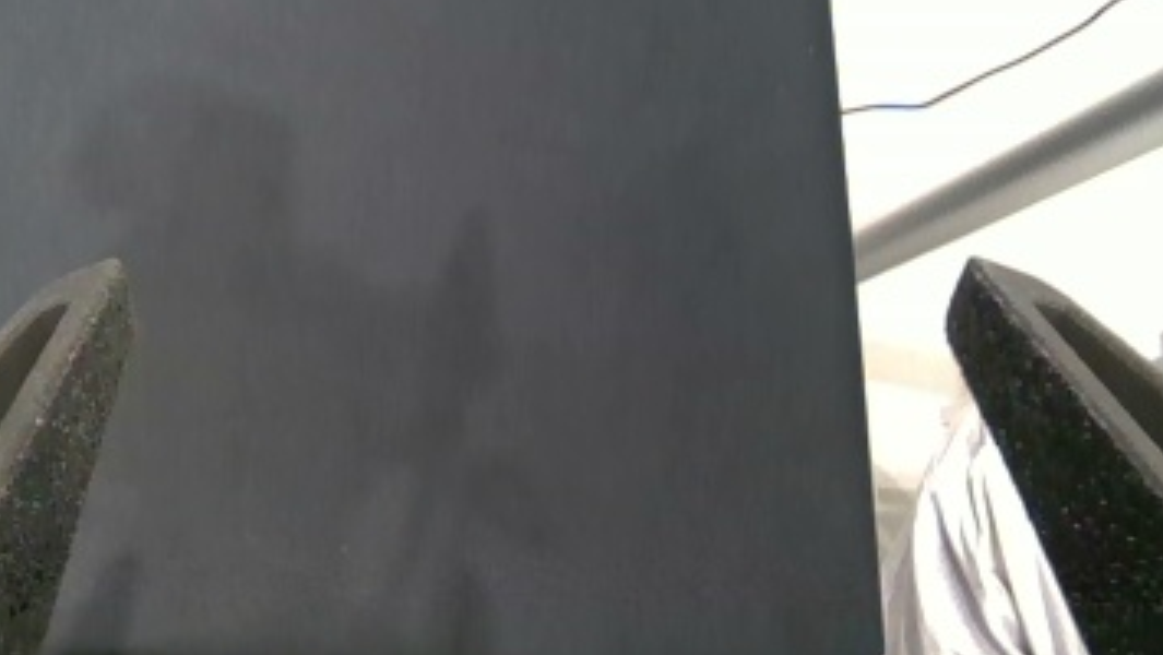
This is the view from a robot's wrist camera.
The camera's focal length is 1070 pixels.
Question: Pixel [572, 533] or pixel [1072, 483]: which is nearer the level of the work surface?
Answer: Pixel [572, 533]

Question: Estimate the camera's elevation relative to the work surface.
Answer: 31.5 cm

